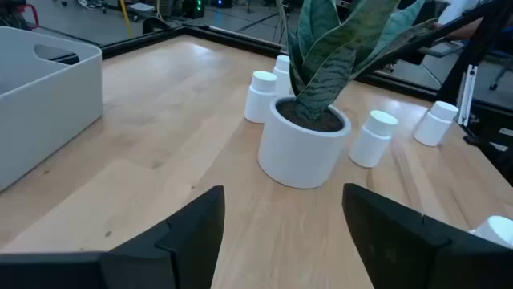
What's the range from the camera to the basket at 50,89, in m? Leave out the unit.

0.238

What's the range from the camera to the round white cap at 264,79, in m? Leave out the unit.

0.362

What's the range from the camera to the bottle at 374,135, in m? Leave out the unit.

0.331

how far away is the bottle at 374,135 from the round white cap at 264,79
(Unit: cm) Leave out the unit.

16.4

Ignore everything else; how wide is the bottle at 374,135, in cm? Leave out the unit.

3.9

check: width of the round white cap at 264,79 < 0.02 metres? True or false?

false

